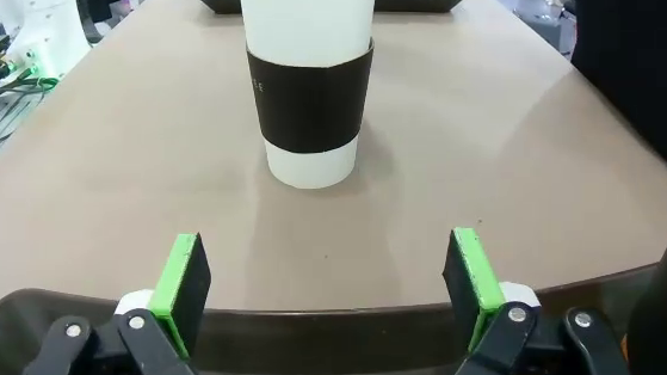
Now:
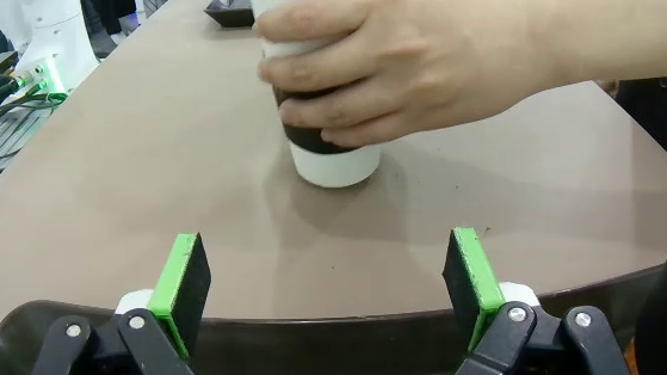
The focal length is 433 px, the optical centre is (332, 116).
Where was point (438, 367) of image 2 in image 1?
[434, 361]
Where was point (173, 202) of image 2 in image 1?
[165, 190]
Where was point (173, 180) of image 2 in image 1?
[165, 168]
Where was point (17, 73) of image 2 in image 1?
[8, 57]
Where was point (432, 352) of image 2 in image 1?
[424, 346]
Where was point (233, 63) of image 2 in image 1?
[226, 51]
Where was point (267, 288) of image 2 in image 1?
[259, 278]
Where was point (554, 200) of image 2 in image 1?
[546, 195]
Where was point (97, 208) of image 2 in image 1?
[87, 195]
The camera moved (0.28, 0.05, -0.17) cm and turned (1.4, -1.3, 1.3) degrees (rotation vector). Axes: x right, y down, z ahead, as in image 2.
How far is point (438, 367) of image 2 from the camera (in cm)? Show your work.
Match in image 1: (434, 361)
Lens distortion: too large to triangulate
Estimated depth ≈ 16.7 cm
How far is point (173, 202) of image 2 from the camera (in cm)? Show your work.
Match in image 1: (165, 190)
Lens distortion: too large to triangulate
Estimated depth ≈ 27.9 cm
